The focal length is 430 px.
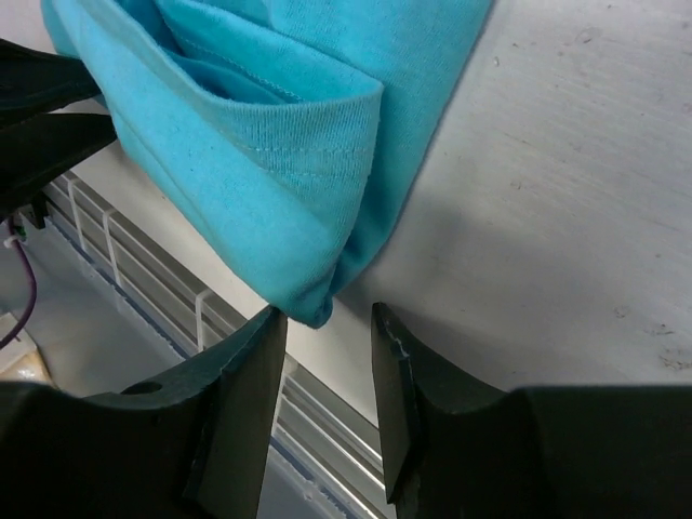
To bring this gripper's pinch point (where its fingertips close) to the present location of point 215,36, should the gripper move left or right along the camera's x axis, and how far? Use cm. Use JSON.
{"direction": "left", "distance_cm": 2.9}

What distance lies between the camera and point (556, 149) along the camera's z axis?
0.094 m

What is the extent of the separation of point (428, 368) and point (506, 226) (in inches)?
1.75

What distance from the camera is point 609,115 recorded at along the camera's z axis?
0.279 ft

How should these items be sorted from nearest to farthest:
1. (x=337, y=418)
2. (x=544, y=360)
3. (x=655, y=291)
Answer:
(x=655, y=291) → (x=544, y=360) → (x=337, y=418)

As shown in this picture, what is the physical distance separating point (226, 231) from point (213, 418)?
0.223 feet

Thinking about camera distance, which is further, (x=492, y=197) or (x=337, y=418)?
(x=337, y=418)

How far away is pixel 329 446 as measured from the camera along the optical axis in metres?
0.216

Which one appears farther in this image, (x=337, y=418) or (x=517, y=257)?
(x=337, y=418)

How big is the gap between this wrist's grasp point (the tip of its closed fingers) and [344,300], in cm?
1.3

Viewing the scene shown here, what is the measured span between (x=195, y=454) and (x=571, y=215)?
0.300 ft

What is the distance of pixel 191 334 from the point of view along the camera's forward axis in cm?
27.2

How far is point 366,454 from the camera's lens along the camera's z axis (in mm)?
198

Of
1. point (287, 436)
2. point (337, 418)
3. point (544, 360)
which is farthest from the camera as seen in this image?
point (287, 436)

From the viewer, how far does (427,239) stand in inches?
4.94

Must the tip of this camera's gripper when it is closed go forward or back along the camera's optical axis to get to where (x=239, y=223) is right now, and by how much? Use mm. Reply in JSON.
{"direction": "back", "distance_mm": 27}

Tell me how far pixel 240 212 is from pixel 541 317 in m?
0.087

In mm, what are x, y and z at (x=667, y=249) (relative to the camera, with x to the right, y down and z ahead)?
(68, -4, 88)

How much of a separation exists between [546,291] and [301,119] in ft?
0.244

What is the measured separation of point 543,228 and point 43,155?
0.212m

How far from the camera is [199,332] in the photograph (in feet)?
0.859

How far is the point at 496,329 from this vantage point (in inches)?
4.82

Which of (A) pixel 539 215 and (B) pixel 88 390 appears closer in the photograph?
(A) pixel 539 215

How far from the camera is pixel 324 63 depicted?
0.326 feet

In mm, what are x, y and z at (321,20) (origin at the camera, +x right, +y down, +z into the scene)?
(-6, -57, 97)

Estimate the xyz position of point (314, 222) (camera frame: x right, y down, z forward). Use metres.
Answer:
(-0.008, -0.011, 0.111)

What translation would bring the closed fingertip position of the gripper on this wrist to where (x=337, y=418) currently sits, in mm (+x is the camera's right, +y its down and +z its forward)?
(2, 56, 52)
